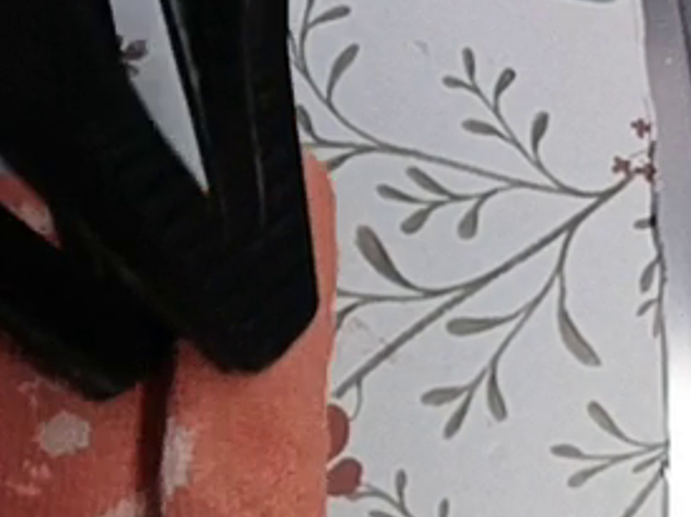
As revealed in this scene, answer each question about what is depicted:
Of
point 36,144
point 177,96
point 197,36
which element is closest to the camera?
point 36,144

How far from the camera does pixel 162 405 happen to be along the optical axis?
0.112 meters

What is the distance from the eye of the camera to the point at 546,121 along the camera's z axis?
0.153 m

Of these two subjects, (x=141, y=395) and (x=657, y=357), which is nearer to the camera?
(x=141, y=395)

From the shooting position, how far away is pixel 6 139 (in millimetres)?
71

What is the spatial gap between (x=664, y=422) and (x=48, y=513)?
92 mm

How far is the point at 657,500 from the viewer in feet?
0.400

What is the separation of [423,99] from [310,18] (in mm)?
28

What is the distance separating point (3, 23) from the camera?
63mm

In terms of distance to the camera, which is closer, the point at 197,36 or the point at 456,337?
the point at 197,36

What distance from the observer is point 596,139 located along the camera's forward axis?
15.2cm

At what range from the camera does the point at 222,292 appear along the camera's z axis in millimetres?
90

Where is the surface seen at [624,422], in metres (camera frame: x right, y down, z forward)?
(0.044, 0.025, 0.127)

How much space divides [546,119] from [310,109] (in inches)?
1.70

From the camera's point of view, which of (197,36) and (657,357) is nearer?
(197,36)

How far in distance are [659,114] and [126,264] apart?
0.373ft

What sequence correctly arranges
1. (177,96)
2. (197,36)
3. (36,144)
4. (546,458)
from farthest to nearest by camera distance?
(177,96)
(546,458)
(197,36)
(36,144)

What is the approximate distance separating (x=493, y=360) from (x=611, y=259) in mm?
29

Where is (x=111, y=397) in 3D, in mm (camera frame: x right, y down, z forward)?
(-31, 19, 111)

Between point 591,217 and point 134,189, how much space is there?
0.091 meters

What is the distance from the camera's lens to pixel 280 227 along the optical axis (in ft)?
0.321

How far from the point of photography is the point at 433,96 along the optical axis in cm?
15.3

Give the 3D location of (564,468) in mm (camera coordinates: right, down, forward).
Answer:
(33, 31, 123)
